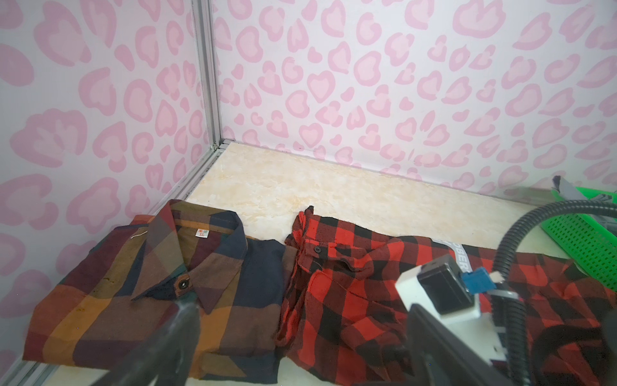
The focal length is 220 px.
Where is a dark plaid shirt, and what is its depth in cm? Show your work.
Position in the image: (151, 264)
Opposite edges: (66, 276), (281, 299)
Size in pixels = √((281 − 66)² + (299 − 276)²) = 216 px
Real size ≈ 28.1 cm
Depth = focal length × real size / size in pixels = 220 × 28.1 / 216 = 28.6 cm
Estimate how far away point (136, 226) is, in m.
0.355
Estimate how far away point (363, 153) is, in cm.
66.5
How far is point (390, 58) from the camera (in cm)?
51.6
